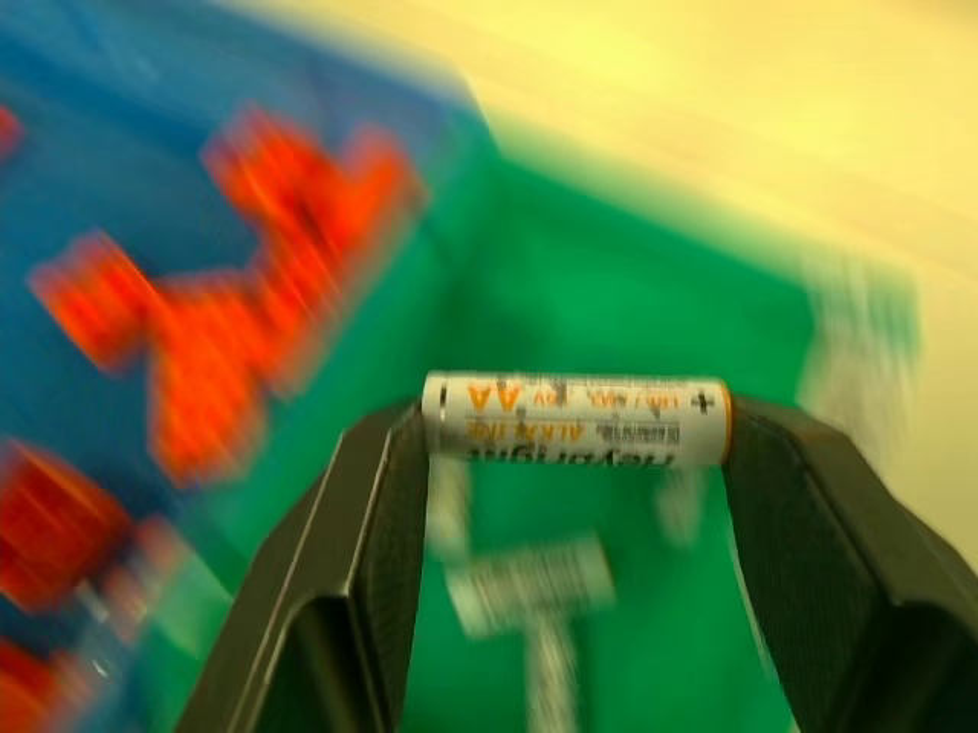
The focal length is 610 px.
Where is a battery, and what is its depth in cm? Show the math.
Location: (511, 419)
Edges: (575, 463), (577, 376)
Span in pixels = √((577 − 575)² + (463 − 376)²) = 87 px
Actual span ≈ 1.4 cm
Distance from the camera = focal length × actual span ÷ span in pixels = 610 × 1.4 ÷ 87 = 9.8 cm
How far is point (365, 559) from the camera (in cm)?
6.1
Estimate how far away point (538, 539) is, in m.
0.179
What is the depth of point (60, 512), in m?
0.171
